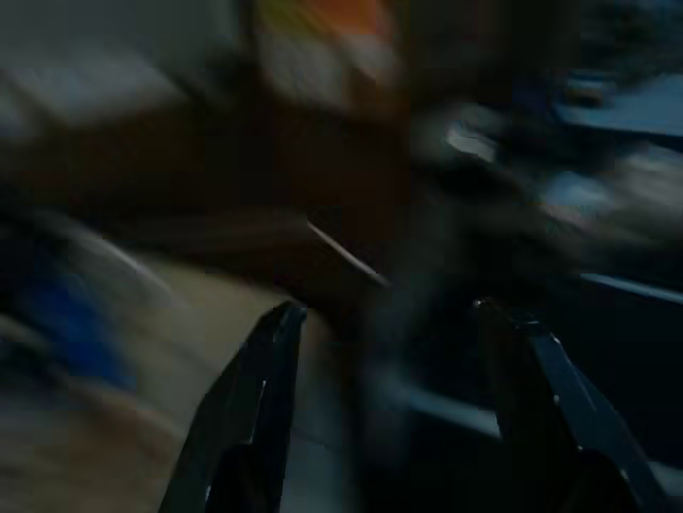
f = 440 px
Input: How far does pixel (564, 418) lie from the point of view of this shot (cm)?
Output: 6.8 centimetres
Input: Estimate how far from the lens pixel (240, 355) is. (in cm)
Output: 8.5 centimetres
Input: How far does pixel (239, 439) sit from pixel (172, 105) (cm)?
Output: 94.9 centimetres
